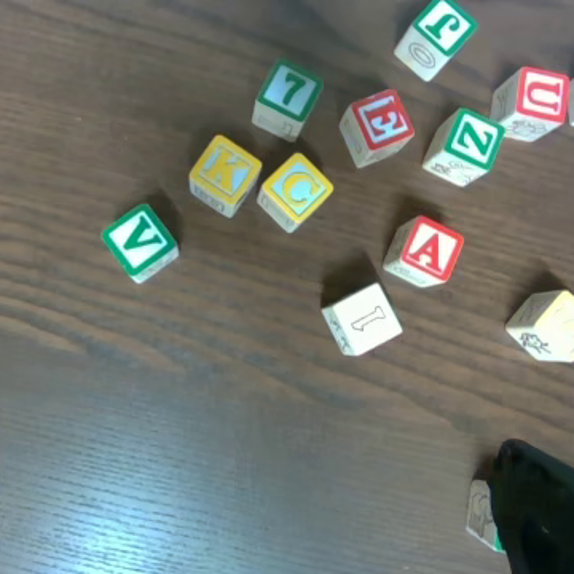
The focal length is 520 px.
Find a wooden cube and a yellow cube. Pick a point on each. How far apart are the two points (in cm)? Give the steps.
Wooden cube: pixel (555, 327), depth ≈ 28.5 cm
Yellow cube: pixel (295, 190), depth ≈ 28.3 cm
Offset in the image plane ≈ 16.3 cm
Depth offset = 28.5 - 28.3 = 0.2 cm
Distance = √(offset in the image plane² + depth offset²) = √(16.3² + 0.2²) = 16.3 cm
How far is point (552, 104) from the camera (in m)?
0.298
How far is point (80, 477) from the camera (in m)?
0.288
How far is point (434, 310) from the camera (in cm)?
31.2
